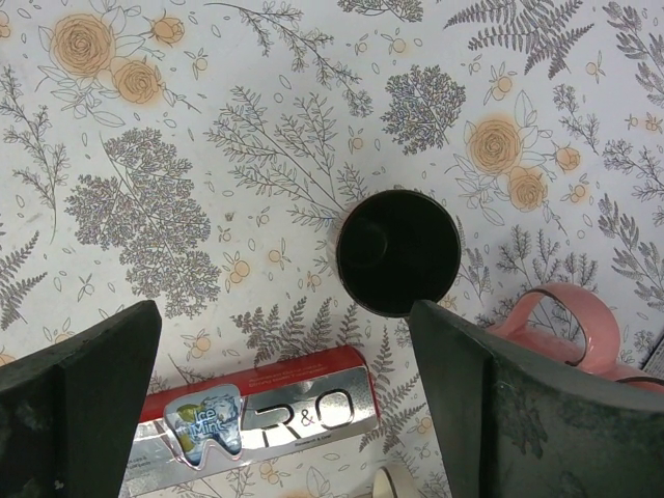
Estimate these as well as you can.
From the viewpoint of someone looking out from the camera, is the pink mug on their right or left?
A. right
B. left
Answer: A. right
In the camera image, with column numbers increasing rightward, does the pink mug have a larger or smaller column number than the gripper?
A. larger
B. smaller
Answer: A. larger
